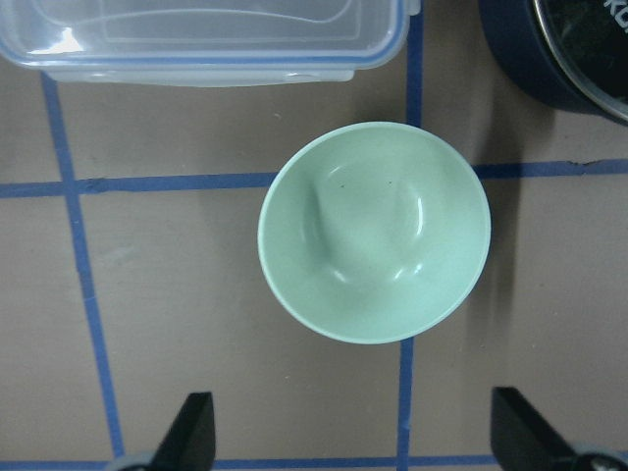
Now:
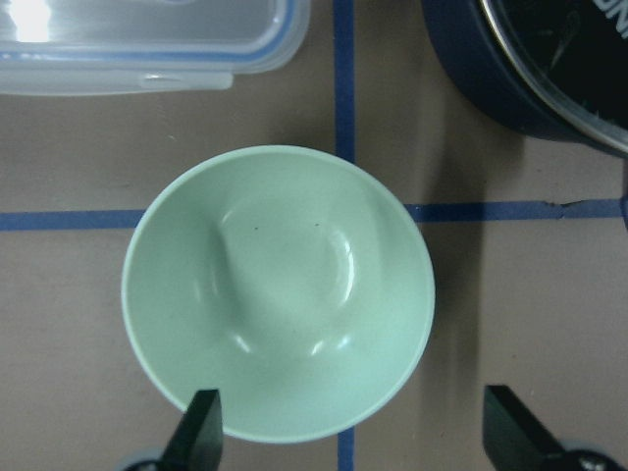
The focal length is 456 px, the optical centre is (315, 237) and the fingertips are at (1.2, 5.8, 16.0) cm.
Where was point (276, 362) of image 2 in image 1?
[357, 289]
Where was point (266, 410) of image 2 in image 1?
[354, 322]
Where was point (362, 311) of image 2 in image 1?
[427, 248]
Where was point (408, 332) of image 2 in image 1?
[467, 262]
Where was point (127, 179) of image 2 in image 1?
[240, 149]
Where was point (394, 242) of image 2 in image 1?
[457, 193]
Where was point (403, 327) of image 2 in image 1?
[462, 259]
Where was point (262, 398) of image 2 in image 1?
[350, 314]
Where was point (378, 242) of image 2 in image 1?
[443, 194]
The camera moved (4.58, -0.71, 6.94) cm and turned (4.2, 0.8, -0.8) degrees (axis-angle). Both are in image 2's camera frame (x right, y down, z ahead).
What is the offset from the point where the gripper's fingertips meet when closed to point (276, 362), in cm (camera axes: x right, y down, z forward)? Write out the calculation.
Match in image 1: (357, 289)
Lens distortion: small
Corrected for the turn = (357, 289) rotated by (-4.2, -0.8, 0.8) degrees = (350, 324)
Shift in x = 350 - 276 = 74 px
Pixels from centre = 350 - 315 = 35 px
Depth = (focal length * move right - pixels from centre * move ahead) / shift = (456 * 4.58 - 35 * 6.94) / 74 = (2088.48 - 242.9) / 74 = 1845.58 / 74 = 24.9 cm
Right of the camera = (x - centre x) * depth / focal length = (276 - 315) * 24.9 / 456 = -2.1 cm
Down from the camera = (y - centre y) * depth / focal length = (362 - 237) * 24.9 / 456 = 6.8 cm
Offset = (right, down, depth) - fingertips = (-2.1, 6.8, 24.9) - (1.2, 5.8, 16.0) = (-3.3, 1.0, 8.9) cm
Between the fingers? no
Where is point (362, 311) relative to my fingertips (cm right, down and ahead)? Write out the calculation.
Match in image 1: (427, 248)
Lens distortion: small
Corrected for the turn = (427, 248) rotated by (-4.2, -0.8, 0.8) degrees = (420, 283)
Shift in x = 420 - 362 = 58 px
Pixels from centre = 420 - 315 = 105 px
Depth = (focal length * move right - pixels from centre * move ahead) / shift = (456 * 4.58 - 105 * 6.94) / 58 = (2088.48 - 728.7) / 58 = 1359.78 / 58 = 23.4 cm
Right of the camera = (x - centre x) * depth / focal length = (362 - 315) * 23.4 / 456 = 2.4 cm
Down from the camera = (y - centre y) * depth / focal length = (311 - 237) * 23.4 / 456 = 3.8 cm
Offset = (right, down, depth) - fingertips = (2.4, 3.8, 23.4) - (1.2, 5.8, 16.0) = (1.2, -2.0, 7.4) cm
Between the fingers? no
